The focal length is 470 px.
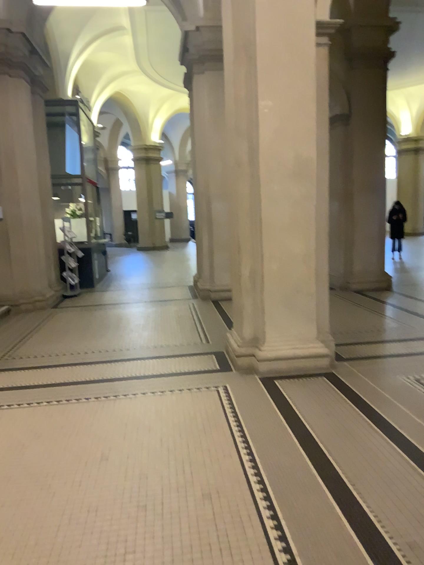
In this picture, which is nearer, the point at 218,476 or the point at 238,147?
the point at 218,476

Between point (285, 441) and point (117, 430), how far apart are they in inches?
47.3

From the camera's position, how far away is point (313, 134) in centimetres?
429

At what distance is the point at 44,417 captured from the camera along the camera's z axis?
12.2 feet

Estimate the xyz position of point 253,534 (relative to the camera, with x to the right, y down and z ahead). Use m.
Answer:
(0.20, 1.23, 2.23)

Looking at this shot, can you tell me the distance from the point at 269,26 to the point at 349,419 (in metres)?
3.35

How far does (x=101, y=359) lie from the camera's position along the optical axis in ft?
16.3

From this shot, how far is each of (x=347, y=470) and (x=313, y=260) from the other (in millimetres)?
2129

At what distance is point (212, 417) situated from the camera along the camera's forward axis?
3545 mm

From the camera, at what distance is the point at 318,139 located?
4.34 m

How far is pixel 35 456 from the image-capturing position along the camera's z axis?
3.05m

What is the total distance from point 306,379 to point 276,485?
1751 millimetres

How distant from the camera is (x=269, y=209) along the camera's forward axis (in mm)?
4289

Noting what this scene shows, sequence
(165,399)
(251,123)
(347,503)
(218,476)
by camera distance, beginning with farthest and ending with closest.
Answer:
(251,123)
(165,399)
(218,476)
(347,503)

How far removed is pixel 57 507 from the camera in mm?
2490

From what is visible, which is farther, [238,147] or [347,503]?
[238,147]

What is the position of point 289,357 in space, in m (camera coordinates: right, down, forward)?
(0.74, 0.77, 4.43)

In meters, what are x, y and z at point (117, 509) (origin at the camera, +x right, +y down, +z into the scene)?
(-0.49, 1.22, 2.45)

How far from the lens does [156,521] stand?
235cm

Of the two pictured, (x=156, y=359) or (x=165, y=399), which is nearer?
(x=165, y=399)

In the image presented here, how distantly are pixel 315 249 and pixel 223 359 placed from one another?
149 centimetres

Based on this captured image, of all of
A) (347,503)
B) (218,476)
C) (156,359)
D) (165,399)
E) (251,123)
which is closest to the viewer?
(347,503)

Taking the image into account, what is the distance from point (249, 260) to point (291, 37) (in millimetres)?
2019
